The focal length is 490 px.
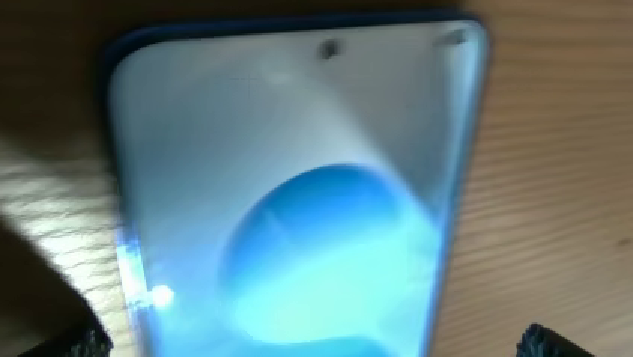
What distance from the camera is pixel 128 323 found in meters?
0.097

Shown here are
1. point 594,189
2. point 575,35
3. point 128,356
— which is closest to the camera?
point 128,356

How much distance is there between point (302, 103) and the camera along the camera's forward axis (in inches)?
3.54

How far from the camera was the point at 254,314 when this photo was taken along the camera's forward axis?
10.4 centimetres

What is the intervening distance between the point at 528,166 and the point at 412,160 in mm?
52

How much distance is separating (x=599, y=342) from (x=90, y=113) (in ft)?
0.824

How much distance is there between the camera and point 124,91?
0.242 ft

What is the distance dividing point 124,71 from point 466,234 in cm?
10.5

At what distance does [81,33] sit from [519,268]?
0.490ft

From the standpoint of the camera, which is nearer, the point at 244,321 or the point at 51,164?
the point at 51,164

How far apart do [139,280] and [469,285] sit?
0.344ft

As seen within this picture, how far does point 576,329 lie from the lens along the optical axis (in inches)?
8.44

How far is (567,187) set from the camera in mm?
159

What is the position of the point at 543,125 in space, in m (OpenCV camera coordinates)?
(0.064, -0.015, 0.138)

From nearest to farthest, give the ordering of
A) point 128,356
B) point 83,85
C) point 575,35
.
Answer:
1. point 83,85
2. point 128,356
3. point 575,35

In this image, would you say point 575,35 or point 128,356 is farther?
point 575,35

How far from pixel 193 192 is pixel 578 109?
0.116 m

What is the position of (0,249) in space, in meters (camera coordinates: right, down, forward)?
(-0.052, 0.012, 0.079)

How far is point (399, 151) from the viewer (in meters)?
0.106

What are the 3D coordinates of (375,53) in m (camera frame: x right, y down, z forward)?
(0.011, -0.024, 0.095)

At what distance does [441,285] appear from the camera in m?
0.146

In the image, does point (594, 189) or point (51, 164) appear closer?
point (51, 164)

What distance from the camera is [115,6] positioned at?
0.072 metres
